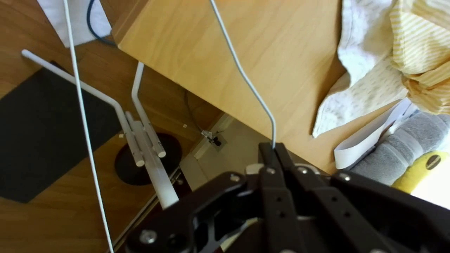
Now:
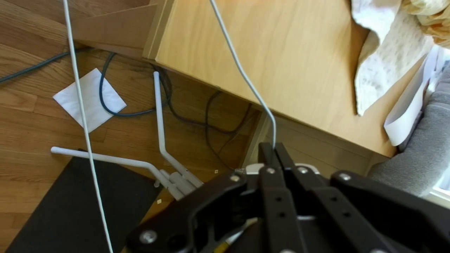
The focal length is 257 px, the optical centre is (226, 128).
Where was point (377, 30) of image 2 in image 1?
[352, 73]
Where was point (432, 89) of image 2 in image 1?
[392, 131]
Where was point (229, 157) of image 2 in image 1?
[201, 117]
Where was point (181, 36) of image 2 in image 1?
[151, 30]
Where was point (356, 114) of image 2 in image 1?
[310, 135]
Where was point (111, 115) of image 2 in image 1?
[94, 38]
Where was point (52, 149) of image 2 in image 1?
[23, 51]
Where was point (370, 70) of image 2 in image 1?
[337, 102]
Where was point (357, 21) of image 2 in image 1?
[339, 57]
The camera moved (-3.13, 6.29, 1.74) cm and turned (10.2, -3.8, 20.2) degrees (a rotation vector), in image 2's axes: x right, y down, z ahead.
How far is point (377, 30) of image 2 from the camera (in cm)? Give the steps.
Match in image 1: (352, 73)
Lens distortion: small
Without the rotation = (352, 73) rotated by (-10.2, 3.8, -20.2) degrees = (349, 75)
Disparity in y = 75 - 30 = 45 px
Pixels from centre = 75 - 128 = -53 px
Depth = (focal length * move down - pixels from centre * move ahead) / disparity = (257 * 6.29 - (-53) * 1.74) / 45 = (1616.53 - (-92.22)) / 45 = 1708.75 / 45 = 38.0 cm
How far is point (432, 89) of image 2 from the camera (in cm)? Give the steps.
Match in image 1: (392, 131)
Lens distortion: small
Without the rotation = (392, 131) rotated by (-10.2, 3.8, -20.2) degrees = (415, 114)
Disparity in y = 114 - 89 = 25 px
Pixels from centre = 114 - 128 = -14 px
Depth = (focal length * move down - pixels from centre * move ahead) / disparity = (257 * 6.29 - (-14) * 1.74) / 25 = (1616.53 - (-24.36)) / 25 = 1640.89 / 25 = 65.6 cm
